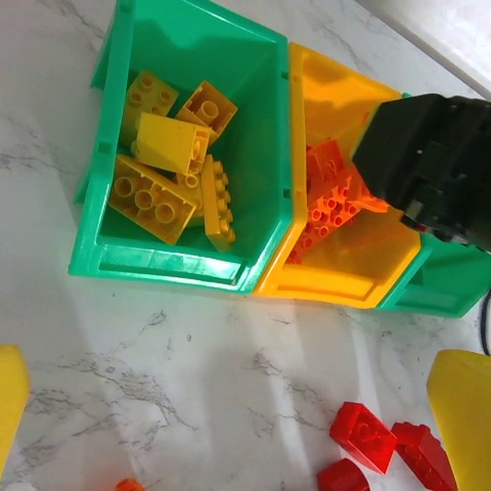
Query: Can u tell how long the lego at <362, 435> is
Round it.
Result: My estimate is 0.05 m.
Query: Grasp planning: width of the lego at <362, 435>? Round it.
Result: 0.03 m or so.
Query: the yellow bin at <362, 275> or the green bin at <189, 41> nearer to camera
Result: The green bin.
